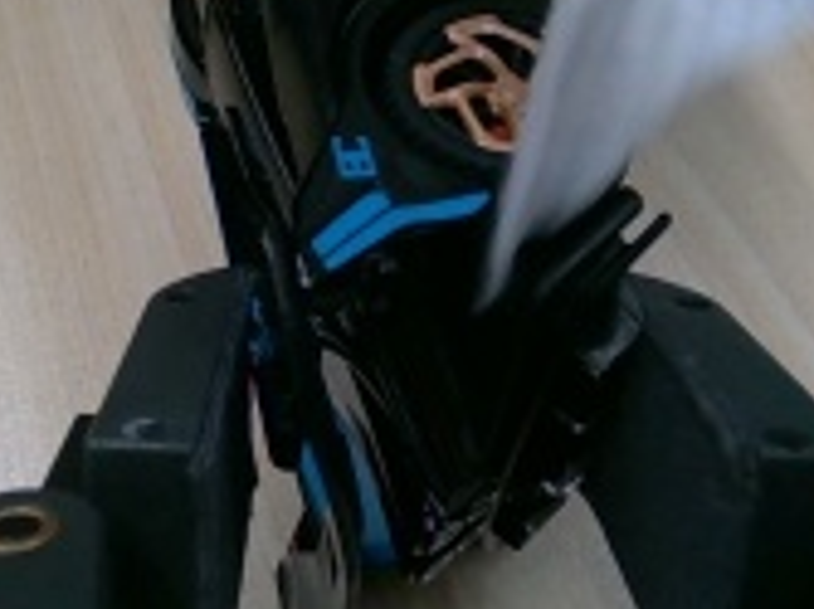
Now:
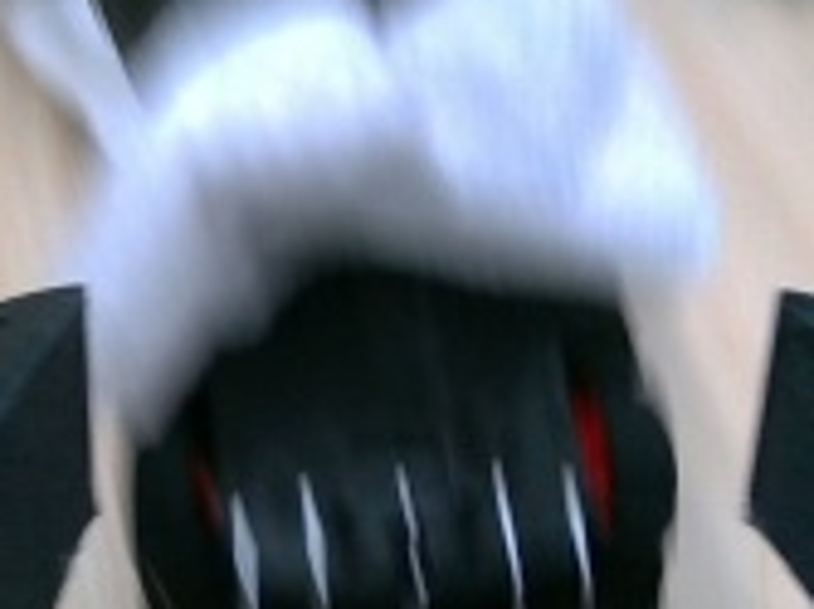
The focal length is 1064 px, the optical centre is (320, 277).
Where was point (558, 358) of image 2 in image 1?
moved
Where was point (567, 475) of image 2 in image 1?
moved
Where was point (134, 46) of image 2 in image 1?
moved
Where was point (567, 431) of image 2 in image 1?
moved
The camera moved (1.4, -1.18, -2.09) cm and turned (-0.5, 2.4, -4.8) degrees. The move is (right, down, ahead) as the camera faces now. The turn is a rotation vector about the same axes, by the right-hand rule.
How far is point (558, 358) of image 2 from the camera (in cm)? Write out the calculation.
Match in image 1: it moved, so can't triangulate
Depth: about 13.1 cm
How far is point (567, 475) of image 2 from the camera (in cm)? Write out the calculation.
Match in image 1: it moved, so can't triangulate
Depth: about 12.1 cm
